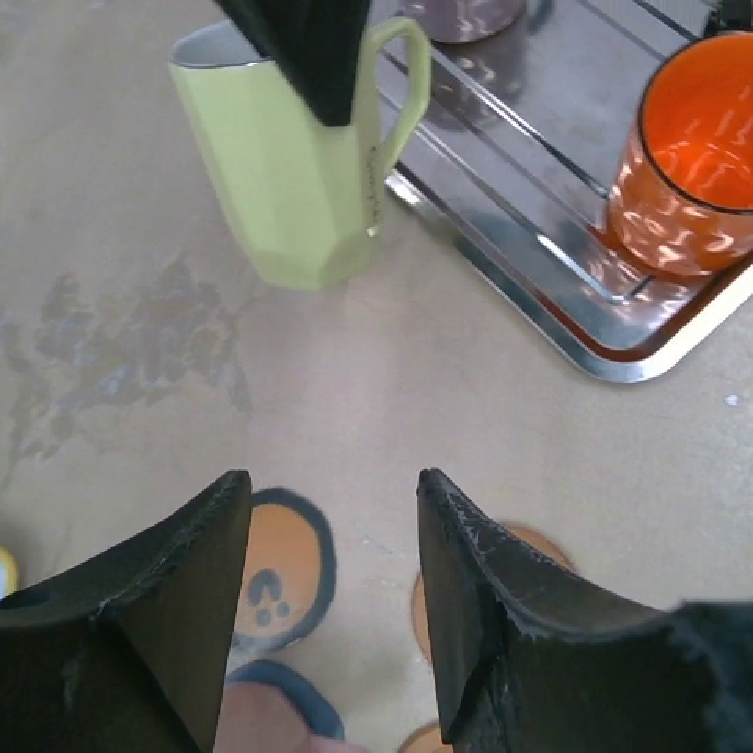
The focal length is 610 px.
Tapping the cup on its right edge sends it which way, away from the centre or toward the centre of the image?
Toward the centre
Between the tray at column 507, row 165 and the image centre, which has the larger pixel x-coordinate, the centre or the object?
The object
